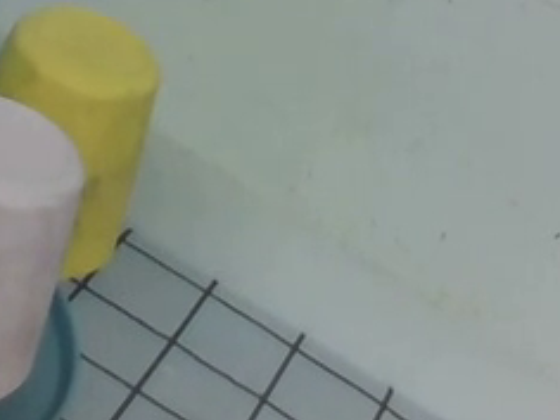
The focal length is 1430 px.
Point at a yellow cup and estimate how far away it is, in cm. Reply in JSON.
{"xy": [74, 65], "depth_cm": 45.0}
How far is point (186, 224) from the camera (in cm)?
58.5
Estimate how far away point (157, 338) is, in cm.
54.9
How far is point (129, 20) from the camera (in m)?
0.553
